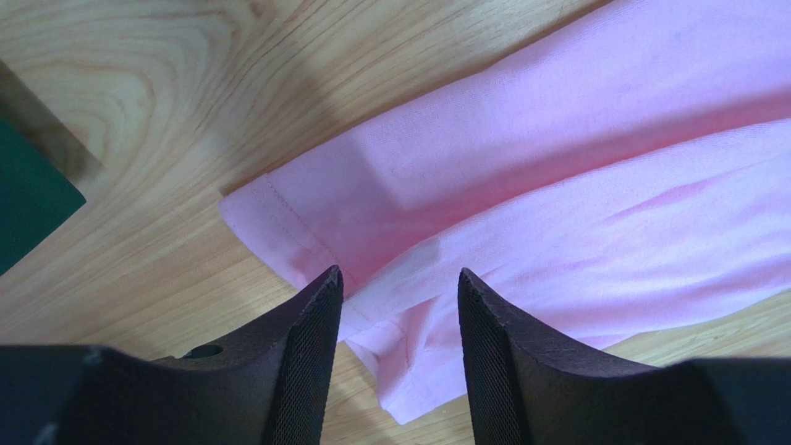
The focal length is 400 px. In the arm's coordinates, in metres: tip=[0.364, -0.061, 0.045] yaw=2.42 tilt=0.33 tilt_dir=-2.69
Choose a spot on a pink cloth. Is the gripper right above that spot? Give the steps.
Pink cloth: at (581, 175)
Spot straight below the gripper: (391, 233)
Offset right in the picture ~ 0.078 m
Offset up in the picture ~ 0.025 m
Picture right, in the arm's axes = (cos(yaw), sin(yaw)) = (cos(2.42), sin(2.42)) = (-0.751, 0.661)
Picture up, in the arm's axes = (-sin(yaw), cos(yaw)) = (-0.661, -0.751)
Move = offset right * picture right + offset up * picture up = 0.078 * (-0.751, 0.661) + 0.025 * (-0.661, -0.751) = (-0.075, 0.033) m
Target = tip + move = (0.364, -0.061) + (-0.075, 0.033) = (0.289, -0.028) m
Distance to move = sqrt((-0.075)**2 + 0.033**2) = 0.082 m
Lined up (within 0.02 m)? 0.082 >= 0.02, so no
